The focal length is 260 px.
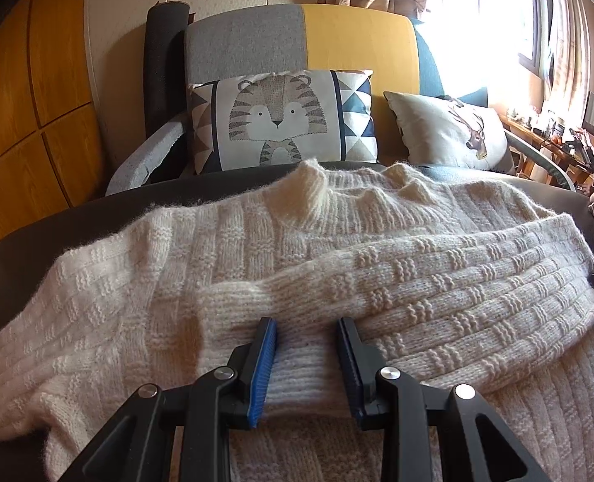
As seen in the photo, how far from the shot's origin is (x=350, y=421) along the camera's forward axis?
84 millimetres

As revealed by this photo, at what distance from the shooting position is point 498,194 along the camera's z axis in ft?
0.643

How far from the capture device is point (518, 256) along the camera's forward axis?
132 mm

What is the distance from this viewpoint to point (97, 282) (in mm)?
137

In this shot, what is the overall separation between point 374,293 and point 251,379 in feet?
0.241

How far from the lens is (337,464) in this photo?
70mm

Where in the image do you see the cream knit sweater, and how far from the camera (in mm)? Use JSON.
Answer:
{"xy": [392, 266], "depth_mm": 130}

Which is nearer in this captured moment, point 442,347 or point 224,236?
point 442,347

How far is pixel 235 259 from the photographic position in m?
0.158

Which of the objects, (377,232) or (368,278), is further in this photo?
(377,232)

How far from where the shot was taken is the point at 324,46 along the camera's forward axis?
60.1 centimetres

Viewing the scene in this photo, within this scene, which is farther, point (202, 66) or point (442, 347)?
point (202, 66)

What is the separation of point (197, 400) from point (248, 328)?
0.174 feet

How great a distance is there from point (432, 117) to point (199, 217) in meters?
0.711

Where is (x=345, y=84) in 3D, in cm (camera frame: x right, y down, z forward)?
(12.6, -42.4, 58.2)

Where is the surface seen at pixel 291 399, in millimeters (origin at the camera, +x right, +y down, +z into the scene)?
(-3, 64, 89)

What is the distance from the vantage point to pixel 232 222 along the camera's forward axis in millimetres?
182

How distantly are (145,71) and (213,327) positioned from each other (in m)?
0.941
